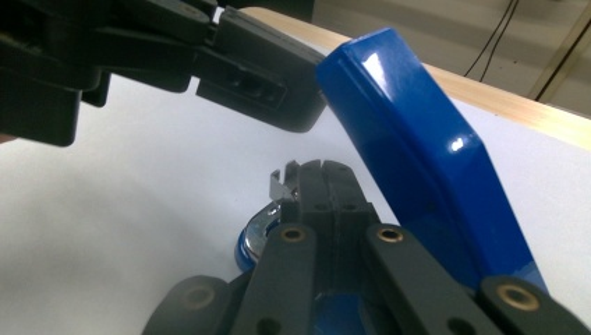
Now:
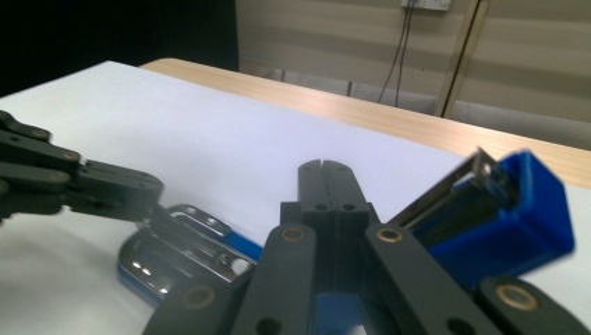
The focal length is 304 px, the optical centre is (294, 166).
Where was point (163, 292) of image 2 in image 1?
hidden
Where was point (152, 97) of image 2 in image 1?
hidden
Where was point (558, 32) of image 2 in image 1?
out of view
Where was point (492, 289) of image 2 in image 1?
on the gripper
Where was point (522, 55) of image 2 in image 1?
out of view
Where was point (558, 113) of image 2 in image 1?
out of view
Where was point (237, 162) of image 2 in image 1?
hidden
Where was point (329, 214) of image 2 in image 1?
on the gripper
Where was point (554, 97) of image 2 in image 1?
out of view
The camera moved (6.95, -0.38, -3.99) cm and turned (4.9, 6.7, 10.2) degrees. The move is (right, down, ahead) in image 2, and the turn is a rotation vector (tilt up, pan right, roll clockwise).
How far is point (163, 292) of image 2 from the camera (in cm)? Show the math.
Match in image 1: hidden, so can't triangulate
Depth ≈ 15.2 cm
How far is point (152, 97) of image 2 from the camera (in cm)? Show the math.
Match in image 1: hidden, so can't triangulate
Depth ≈ 36.3 cm
